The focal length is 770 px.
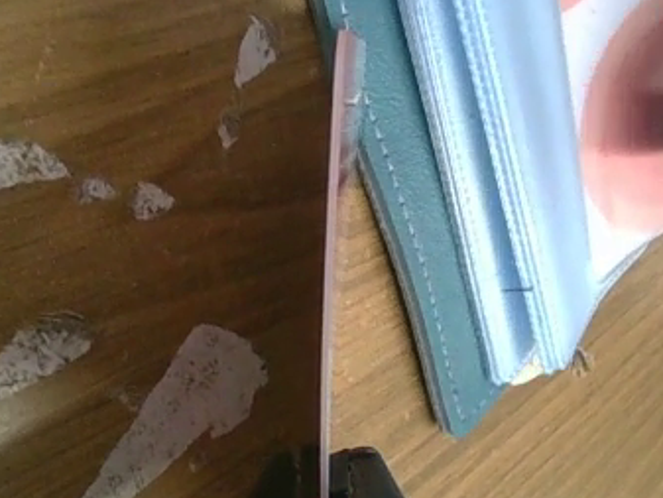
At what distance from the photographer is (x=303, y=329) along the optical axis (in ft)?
0.40

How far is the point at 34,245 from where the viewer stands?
87mm

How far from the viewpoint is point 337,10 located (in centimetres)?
11.0

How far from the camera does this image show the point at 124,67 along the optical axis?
0.299 feet

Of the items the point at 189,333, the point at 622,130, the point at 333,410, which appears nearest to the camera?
the point at 189,333

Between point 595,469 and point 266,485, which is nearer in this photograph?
point 266,485

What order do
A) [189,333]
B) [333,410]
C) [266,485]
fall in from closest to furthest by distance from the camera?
[266,485], [189,333], [333,410]

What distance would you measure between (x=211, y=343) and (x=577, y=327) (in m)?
0.08

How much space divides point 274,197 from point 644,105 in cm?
8.6

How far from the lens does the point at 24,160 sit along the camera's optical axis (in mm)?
85

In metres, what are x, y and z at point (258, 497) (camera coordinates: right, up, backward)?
(-0.007, -0.025, -0.080)

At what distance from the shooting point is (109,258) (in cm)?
9.5

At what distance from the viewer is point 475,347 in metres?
0.15

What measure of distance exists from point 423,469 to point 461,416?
0.52 inches

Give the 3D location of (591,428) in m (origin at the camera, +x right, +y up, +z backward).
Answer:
(0.070, -0.048, -0.210)

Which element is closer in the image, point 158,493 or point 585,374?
point 158,493

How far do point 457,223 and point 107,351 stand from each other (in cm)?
6.5

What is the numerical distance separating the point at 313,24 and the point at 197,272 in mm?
40

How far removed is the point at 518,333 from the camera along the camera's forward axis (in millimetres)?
148

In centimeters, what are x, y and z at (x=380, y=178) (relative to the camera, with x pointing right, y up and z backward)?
(0.8, 1.1, -12.4)

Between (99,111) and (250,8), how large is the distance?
0.086ft

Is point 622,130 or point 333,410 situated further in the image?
point 622,130

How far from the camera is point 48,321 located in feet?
0.30
